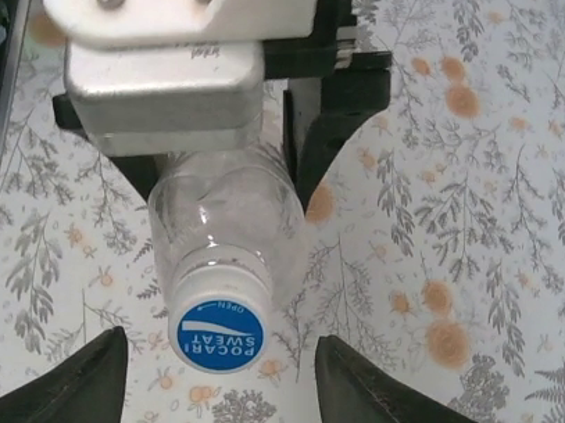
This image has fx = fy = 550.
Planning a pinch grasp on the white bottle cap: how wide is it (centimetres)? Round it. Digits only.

3

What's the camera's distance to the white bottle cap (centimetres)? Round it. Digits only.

15

